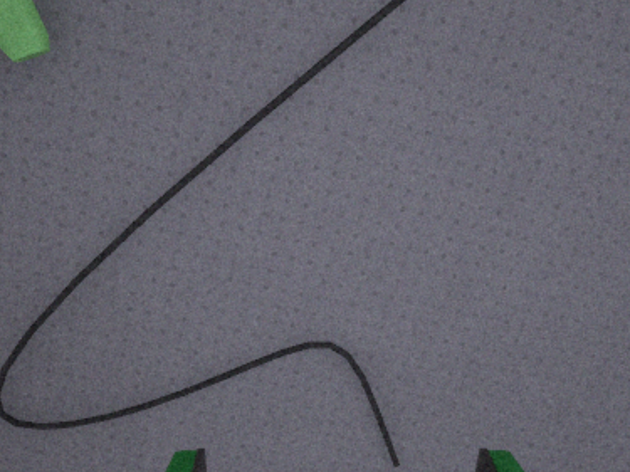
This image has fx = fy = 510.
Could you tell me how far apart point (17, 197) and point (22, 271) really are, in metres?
0.039 m

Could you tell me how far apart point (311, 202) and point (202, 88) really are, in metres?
0.073 m

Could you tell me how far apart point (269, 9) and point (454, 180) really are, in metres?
0.117 m

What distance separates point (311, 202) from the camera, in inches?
9.9 in

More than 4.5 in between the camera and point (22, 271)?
yes

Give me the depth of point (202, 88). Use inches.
9.1 in

